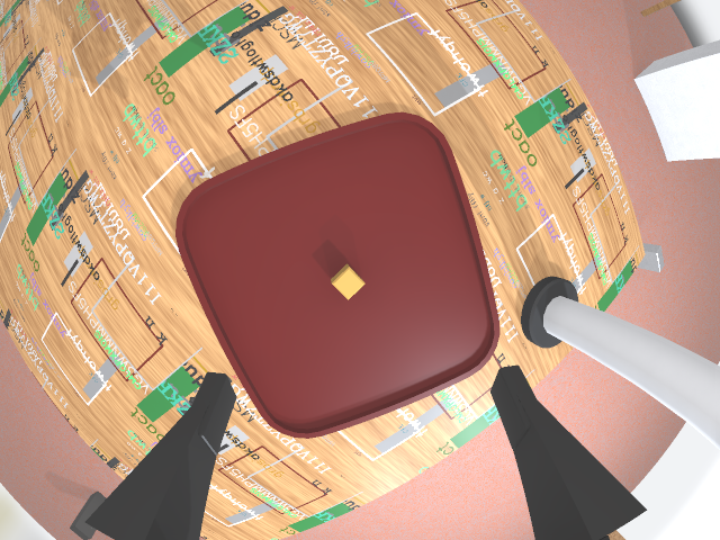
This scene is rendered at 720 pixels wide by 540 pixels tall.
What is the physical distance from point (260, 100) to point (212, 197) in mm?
106

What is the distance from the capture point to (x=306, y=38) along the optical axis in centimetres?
24.2

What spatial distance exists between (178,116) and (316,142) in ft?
0.502

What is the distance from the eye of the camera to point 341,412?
1.007ft

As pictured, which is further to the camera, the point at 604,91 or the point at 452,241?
the point at 604,91

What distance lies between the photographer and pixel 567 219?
31.3 centimetres

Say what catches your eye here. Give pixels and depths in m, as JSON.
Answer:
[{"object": "tray", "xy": [321, 224], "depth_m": 0.273}, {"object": "block", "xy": [347, 281], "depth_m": 0.263}]

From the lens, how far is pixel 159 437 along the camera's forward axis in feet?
0.943

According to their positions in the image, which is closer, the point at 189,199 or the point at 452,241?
the point at 189,199

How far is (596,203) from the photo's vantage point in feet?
1.039

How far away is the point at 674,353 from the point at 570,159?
27.1 centimetres

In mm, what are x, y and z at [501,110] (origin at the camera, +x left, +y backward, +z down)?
(-161, -280, -181)

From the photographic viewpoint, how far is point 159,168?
24.4 centimetres

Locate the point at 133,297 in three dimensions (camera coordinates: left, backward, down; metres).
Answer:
(0.247, -0.260, 0.030)

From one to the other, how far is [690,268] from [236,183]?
286.4 cm

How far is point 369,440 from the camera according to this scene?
322mm

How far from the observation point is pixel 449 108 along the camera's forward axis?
0.896 ft

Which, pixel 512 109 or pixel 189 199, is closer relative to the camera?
pixel 189 199
